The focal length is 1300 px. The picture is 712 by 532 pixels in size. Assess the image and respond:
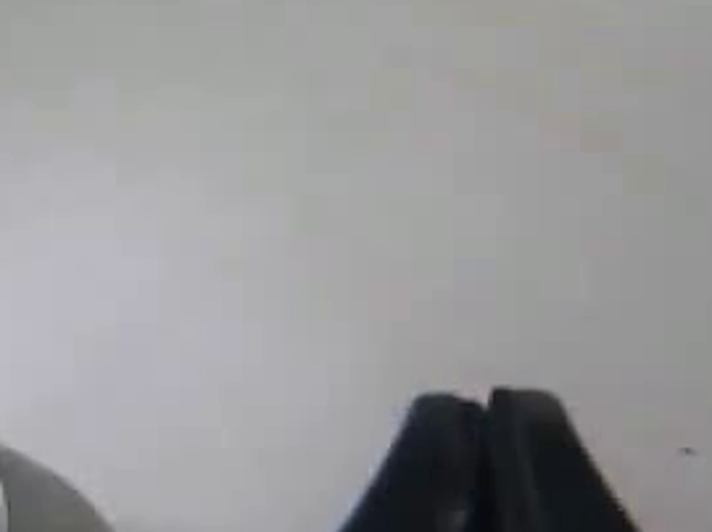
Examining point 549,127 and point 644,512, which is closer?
point 644,512

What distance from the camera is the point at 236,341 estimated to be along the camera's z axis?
1.213 ft

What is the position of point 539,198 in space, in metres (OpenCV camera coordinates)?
(0.052, -0.019, 0.365)

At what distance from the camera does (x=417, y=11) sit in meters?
0.411

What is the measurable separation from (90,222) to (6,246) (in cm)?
2.6

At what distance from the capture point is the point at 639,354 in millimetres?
335

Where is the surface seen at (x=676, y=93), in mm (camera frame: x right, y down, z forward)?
(93, -50, 370)

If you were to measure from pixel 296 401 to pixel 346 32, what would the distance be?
12.6cm

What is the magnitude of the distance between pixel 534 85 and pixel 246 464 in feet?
0.450

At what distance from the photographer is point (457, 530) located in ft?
0.302

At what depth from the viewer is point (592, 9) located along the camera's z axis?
39.3 centimetres

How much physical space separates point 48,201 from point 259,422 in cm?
10.8

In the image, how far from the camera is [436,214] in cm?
37.2

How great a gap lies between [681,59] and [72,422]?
0.201 metres

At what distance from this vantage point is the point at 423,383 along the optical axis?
348mm

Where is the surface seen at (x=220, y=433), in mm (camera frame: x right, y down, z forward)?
(-35, 44, 357)

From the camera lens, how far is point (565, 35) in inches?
15.39

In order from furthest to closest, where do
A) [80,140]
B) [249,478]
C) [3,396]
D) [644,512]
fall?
[80,140], [3,396], [249,478], [644,512]

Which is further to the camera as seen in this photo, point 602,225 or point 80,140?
point 80,140

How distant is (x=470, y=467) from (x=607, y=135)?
0.923 feet

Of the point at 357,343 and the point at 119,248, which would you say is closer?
the point at 357,343

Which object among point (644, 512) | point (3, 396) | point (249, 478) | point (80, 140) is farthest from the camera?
point (80, 140)

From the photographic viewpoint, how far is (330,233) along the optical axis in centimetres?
37.8
